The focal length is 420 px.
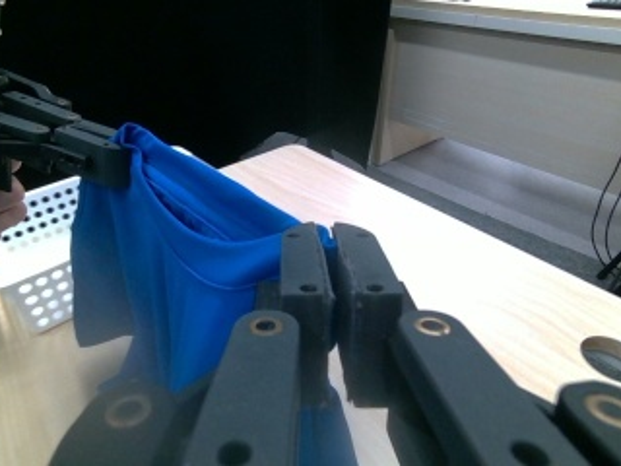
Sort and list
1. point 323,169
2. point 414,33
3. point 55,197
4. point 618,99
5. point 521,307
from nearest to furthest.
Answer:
point 521,307 → point 55,197 → point 323,169 → point 618,99 → point 414,33

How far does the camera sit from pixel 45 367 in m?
0.367

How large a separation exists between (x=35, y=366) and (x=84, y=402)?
0.072m

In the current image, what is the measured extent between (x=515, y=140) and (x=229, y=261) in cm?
161.5

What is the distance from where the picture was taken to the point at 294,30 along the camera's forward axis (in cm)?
150.3

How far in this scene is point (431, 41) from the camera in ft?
5.312

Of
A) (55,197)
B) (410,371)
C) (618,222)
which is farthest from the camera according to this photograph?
(618,222)

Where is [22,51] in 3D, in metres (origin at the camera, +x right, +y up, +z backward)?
(-0.711, 0.448, -0.995)

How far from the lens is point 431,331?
70 mm

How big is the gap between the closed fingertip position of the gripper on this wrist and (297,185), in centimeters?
52.4

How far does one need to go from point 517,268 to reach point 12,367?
513 mm

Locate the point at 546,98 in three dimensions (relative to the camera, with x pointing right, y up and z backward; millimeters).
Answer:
(757, 435, -1391)

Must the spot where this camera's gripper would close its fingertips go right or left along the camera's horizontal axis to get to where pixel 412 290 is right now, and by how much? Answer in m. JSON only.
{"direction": "right", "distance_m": 0.102}

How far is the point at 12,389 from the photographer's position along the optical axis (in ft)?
1.146

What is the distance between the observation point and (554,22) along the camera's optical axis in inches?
50.19

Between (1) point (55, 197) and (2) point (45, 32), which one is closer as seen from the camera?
(1) point (55, 197)

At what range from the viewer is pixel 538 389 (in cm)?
35.0

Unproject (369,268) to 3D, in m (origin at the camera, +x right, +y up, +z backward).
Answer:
(0.012, -0.007, -0.088)

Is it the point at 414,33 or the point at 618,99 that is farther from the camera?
the point at 414,33

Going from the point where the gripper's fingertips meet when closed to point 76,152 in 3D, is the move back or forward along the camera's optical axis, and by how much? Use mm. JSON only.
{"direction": "forward", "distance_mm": 91}

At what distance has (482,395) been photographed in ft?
0.179

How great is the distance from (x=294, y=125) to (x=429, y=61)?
0.580 meters

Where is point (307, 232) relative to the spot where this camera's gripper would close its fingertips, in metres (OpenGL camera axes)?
(-0.004, 0.007, -0.002)

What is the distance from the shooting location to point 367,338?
0.263 feet

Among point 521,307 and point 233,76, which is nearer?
point 521,307

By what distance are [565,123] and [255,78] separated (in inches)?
40.62

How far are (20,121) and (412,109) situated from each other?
70.26 inches
